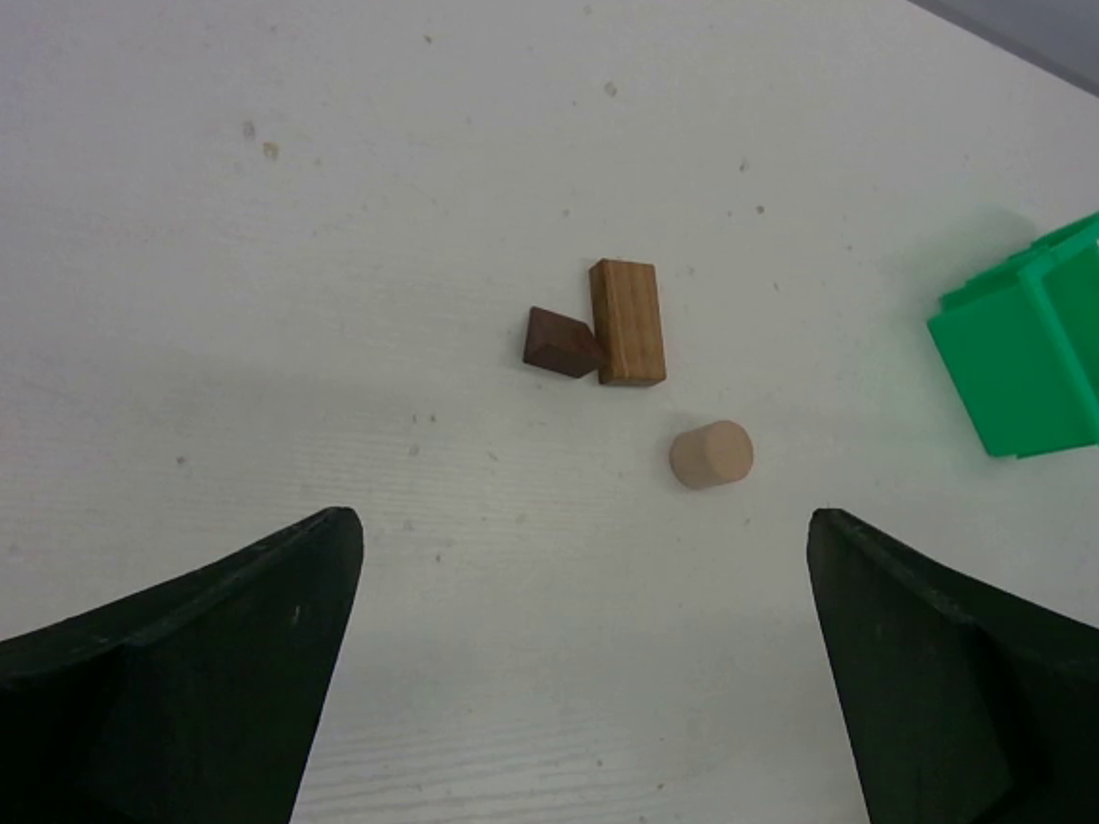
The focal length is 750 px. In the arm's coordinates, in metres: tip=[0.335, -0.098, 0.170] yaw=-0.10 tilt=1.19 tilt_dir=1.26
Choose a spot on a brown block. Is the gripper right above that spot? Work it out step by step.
Brown block: at (625, 322)
Going straight down, the gripper lands at: (396, 611)
Error right in the image ≈ 0.091 m
Error up in the image ≈ 0.135 m
Image right, in the arm's axes = (cos(yaw), sin(yaw)) = (cos(-0.10), sin(-0.10)) = (0.995, -0.100)
Image up, in the arm's axes = (-sin(yaw), cos(yaw)) = (0.100, 0.995)
Move = error right × image right + error up × image up = 0.091 × (0.995, -0.100) + 0.135 × (0.100, 0.995) = (0.104, 0.125) m
New position = tip + move = (0.335, -0.098) + (0.104, 0.125) = (0.439, 0.027) m
Length of the move = √(0.104² + 0.125²) = 0.163 m
Lined up (within 0.02 m)? 0.163 ≥ 0.02, so no
